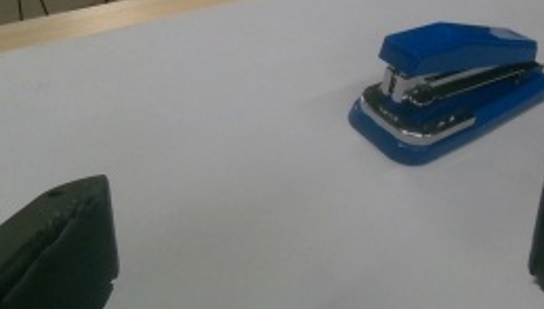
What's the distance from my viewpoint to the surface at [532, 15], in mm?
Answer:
About 381 millimeters.
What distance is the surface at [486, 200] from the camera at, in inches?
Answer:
About 8.8 inches.
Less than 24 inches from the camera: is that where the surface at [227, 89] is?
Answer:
Yep.
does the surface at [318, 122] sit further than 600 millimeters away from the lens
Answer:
Nope.
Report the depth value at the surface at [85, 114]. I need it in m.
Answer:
About 0.272 meters.
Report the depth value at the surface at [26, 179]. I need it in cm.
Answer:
About 23.1 centimeters.
